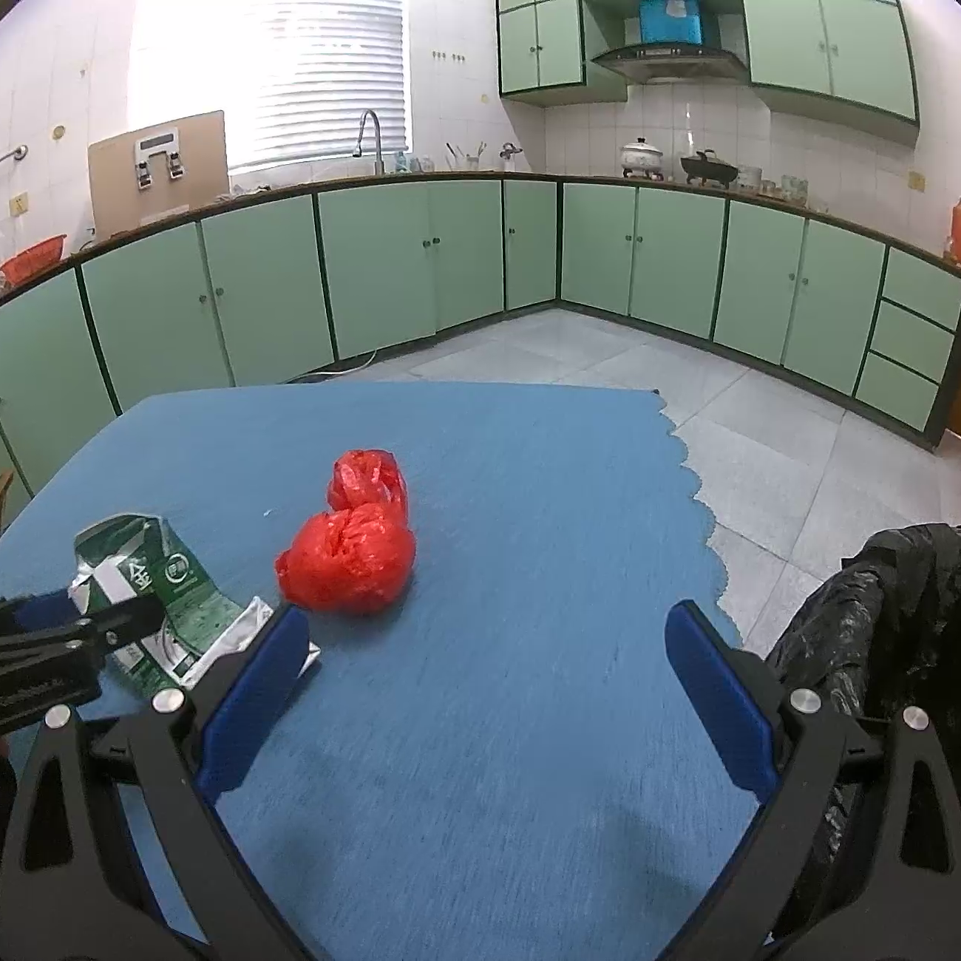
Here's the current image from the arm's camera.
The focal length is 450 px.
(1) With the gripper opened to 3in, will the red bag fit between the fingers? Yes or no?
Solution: Yes
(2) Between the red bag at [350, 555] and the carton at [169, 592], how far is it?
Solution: About 4.1in
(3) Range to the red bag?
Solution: About 7.0in
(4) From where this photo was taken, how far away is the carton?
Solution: About 7.0in
